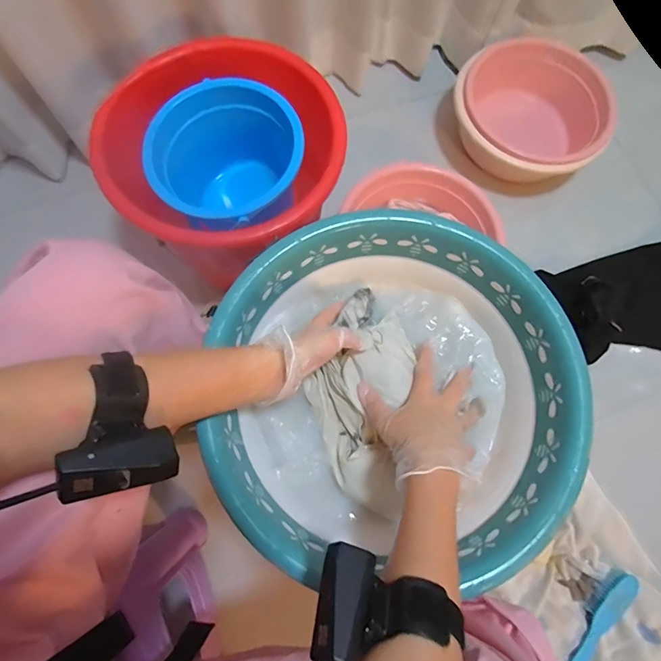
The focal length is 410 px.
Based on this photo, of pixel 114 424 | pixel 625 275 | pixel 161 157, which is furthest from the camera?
pixel 625 275

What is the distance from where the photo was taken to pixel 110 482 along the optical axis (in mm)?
266

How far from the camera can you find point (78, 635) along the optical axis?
35.8 cm

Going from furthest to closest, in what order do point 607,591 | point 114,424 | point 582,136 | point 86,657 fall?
point 582,136 → point 607,591 → point 86,657 → point 114,424

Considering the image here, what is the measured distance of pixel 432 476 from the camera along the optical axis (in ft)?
1.166

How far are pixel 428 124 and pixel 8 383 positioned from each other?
100.4 cm

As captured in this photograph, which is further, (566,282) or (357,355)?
(566,282)

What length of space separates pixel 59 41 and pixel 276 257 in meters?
0.881

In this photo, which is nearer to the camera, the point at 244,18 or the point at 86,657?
the point at 86,657

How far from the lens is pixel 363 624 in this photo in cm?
27.3

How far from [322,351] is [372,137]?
30.61 inches

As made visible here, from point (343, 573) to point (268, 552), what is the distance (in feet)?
0.293

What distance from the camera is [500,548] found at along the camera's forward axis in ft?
1.221

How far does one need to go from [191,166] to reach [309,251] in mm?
305

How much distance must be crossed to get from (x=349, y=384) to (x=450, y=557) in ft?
0.646

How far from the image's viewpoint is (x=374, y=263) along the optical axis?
498 mm

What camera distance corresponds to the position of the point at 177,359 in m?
0.329

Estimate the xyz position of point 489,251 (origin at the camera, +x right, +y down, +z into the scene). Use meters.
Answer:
(0.169, -0.083, 0.439)

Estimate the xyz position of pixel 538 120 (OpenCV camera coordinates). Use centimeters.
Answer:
(47.4, -47.9, 94.7)

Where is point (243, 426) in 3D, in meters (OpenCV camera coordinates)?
(-0.092, 0.102, 0.439)

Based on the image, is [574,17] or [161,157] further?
[574,17]

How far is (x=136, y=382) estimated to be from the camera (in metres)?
0.299

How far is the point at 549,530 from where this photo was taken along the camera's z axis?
0.367 meters
